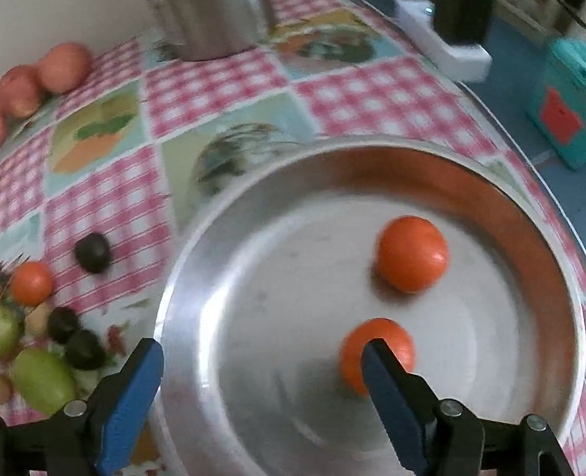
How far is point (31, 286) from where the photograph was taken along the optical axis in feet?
0.560

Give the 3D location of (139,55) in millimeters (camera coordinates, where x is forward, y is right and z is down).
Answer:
(317, -179, -228)

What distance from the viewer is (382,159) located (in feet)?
0.590

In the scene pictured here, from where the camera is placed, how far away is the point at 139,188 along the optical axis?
8.75 inches

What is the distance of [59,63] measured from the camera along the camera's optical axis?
0.274 meters

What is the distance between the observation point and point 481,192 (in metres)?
0.164

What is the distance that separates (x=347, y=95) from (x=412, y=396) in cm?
22.5

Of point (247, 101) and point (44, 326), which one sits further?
point (247, 101)

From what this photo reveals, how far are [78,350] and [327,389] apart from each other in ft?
0.483

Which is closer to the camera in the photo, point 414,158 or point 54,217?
point 414,158

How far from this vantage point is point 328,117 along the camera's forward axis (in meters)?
0.230

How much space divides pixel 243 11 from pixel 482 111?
23.1 centimetres

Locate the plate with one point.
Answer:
(552, 266)

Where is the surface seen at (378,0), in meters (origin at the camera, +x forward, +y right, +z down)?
(0.311, 0.112, -0.292)

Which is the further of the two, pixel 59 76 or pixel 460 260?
pixel 59 76

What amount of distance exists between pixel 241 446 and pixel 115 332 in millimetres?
106

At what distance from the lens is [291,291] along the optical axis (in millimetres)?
179

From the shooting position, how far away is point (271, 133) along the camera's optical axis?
228mm
